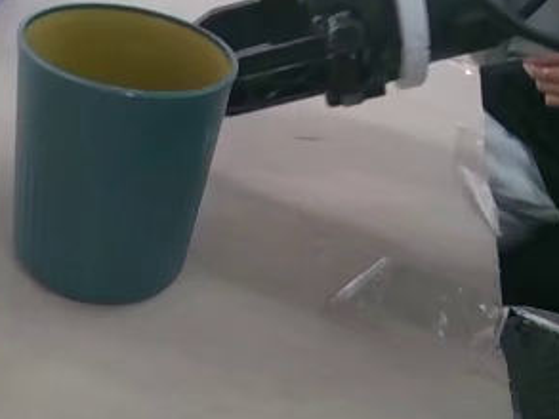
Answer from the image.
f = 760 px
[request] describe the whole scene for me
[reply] A teal cup with a yellow inside stands on a pale tabletop, with a black gripper reaching in behind it from the top. Clear tape or plastic is stuck on the table near its right edge. Part of a person's hand shows at the top right, beyond the table.
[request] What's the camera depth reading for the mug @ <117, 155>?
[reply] about 25 centimetres
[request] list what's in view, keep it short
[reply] cup, black gripper, table, clear tape or plastic, part of a hand
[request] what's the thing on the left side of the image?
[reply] It's a teal cup with a yellow interior.
